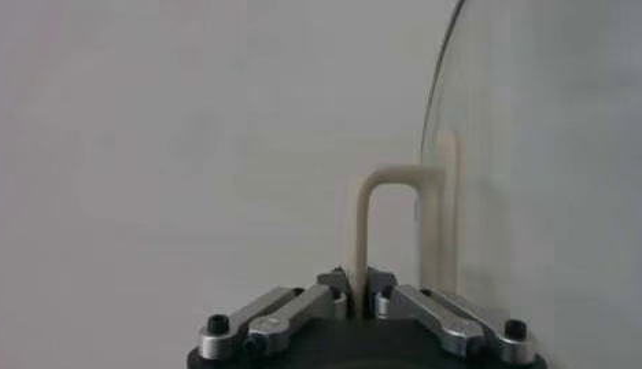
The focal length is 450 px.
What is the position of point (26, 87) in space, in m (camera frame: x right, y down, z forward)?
(-0.373, -0.124, 0.577)

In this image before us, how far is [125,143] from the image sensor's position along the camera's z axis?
1.809 ft

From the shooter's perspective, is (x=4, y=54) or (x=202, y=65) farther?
(x=4, y=54)

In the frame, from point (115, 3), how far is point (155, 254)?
0.314 meters

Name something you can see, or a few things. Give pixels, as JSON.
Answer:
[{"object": "handle", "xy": [387, 207]}]

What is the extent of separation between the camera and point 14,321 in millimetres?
577

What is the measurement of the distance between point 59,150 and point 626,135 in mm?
603

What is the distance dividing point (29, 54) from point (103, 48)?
0.335 feet

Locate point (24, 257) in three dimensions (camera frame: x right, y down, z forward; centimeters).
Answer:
(-36.9, 9.0, 57.3)

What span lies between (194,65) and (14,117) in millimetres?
249

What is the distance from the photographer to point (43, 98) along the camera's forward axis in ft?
1.884

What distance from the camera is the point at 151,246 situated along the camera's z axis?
550 mm

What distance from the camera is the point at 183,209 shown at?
542 mm

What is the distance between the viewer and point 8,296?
22.72 inches

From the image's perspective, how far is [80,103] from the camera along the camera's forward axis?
56.5cm

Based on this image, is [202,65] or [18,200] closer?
[202,65]

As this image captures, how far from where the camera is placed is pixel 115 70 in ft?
1.824
